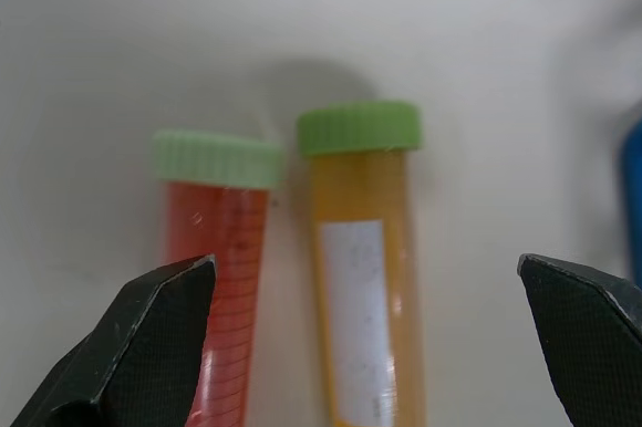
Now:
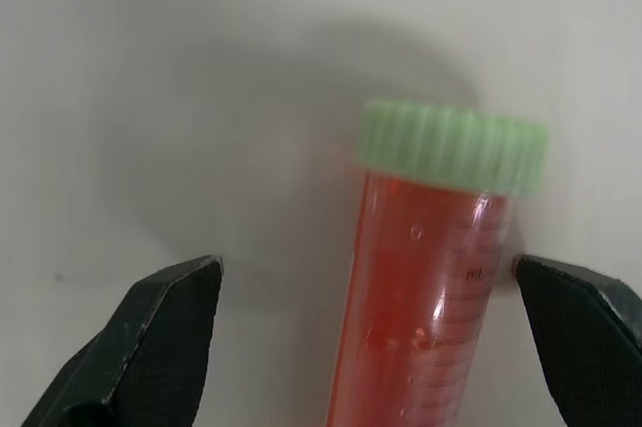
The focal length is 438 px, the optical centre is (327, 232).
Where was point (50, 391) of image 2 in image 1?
on the gripper
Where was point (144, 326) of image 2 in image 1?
on the gripper
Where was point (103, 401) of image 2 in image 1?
on the gripper
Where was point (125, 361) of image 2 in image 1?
on the gripper
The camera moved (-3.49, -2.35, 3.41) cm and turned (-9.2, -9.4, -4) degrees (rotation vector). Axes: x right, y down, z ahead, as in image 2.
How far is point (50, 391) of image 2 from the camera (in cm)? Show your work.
Same point in image 1: it moves with the camera, so can't triangulate
Depth by eye ≈ 5.9 cm
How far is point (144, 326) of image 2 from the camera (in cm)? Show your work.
Same point in image 1: it moves with the camera, so can't triangulate
Depth by eye ≈ 6.4 cm
